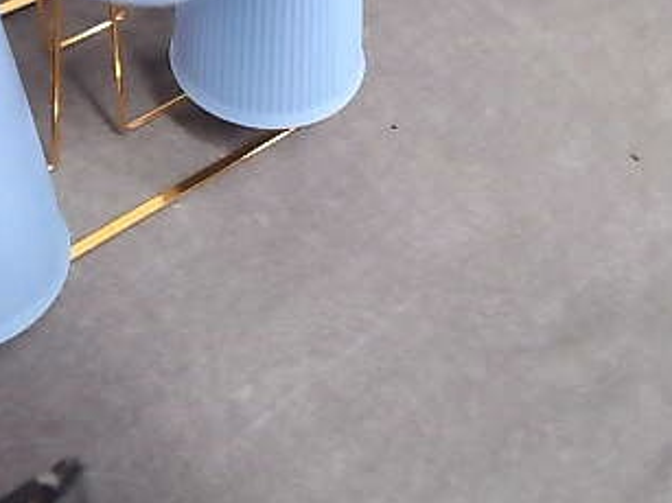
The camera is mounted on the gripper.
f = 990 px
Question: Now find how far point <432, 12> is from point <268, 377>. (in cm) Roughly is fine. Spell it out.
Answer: Twenty-four centimetres

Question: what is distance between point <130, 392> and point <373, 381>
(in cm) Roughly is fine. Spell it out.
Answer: Ten centimetres

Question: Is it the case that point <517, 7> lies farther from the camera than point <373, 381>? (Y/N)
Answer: Y

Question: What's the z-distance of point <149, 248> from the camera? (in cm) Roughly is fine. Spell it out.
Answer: Forty-two centimetres

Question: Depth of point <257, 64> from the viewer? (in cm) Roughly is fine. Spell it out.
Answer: Thirty-nine centimetres

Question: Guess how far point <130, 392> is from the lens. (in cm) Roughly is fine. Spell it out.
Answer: Thirty-eight centimetres

